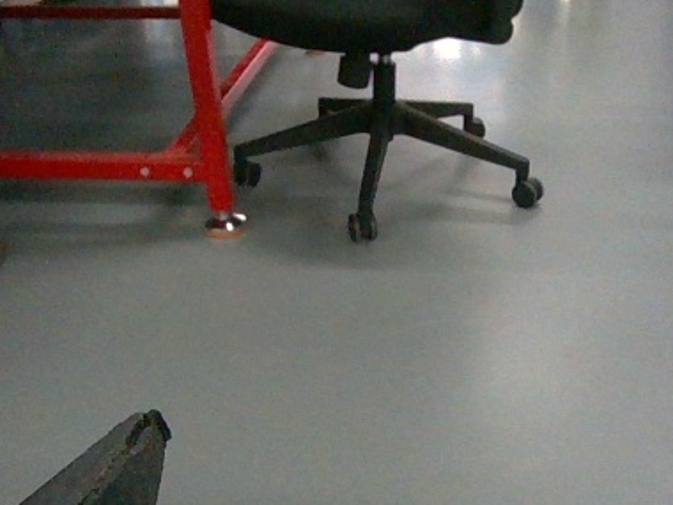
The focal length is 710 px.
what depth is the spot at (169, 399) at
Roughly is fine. 97 centimeters
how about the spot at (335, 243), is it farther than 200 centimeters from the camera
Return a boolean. false
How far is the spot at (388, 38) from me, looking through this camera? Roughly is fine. 111 centimeters
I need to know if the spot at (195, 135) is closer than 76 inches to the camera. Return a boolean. true
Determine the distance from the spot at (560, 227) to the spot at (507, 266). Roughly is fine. 20 centimeters
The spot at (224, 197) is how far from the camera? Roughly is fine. 135 centimeters
